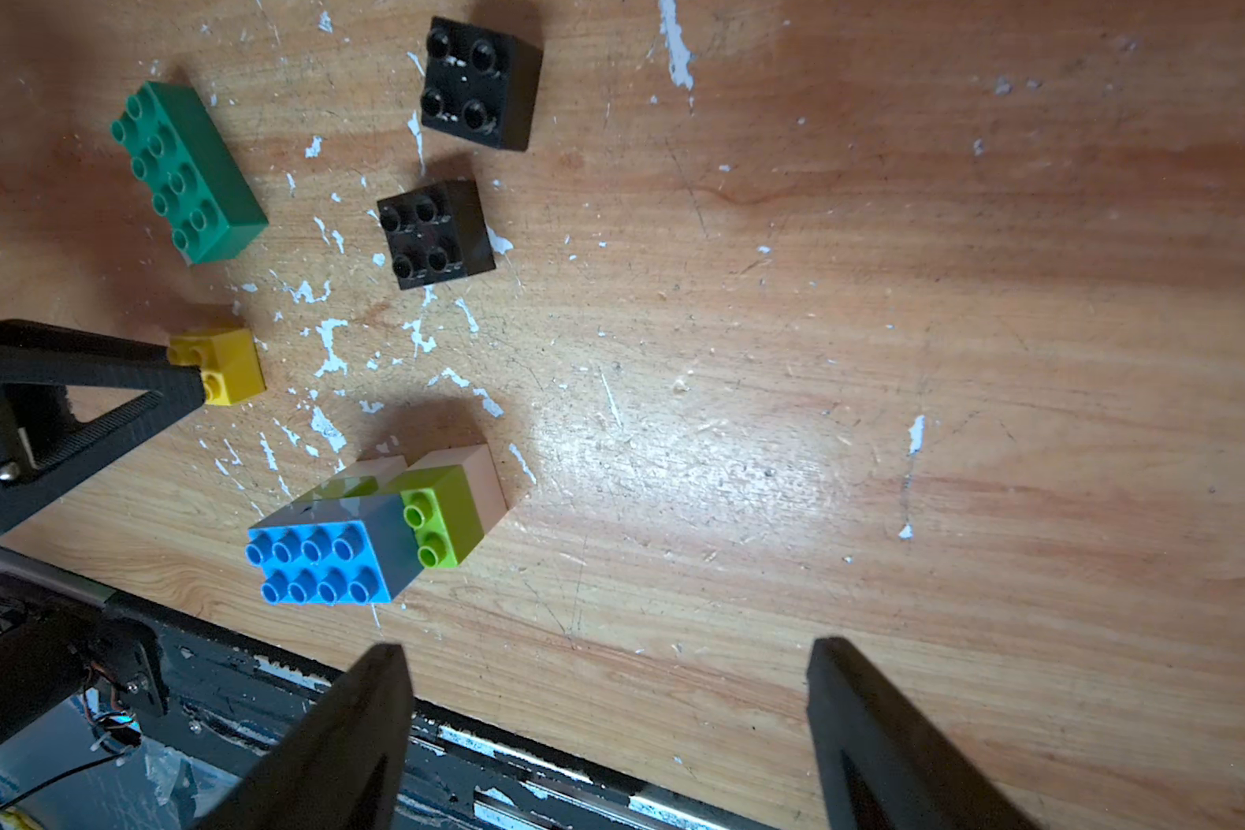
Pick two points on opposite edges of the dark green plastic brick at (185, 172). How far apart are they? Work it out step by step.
True size ≈ 3.6 cm
Endpoints: (152, 191), (227, 149)
Size in pixels = √((227 - 152)² + (191 - 149)²) = 86 px
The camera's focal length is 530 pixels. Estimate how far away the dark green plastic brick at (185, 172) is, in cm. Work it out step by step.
Depth = focal length × true size / size in pixels = 530 × 3.6 / 86 = 22.2 cm
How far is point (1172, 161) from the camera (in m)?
0.14
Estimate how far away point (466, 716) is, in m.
0.29
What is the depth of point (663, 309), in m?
0.19
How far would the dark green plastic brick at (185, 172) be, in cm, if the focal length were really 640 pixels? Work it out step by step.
Depth = focal length × true size / size in pixels = 640 × 3.6 / 86 = 26.8 cm
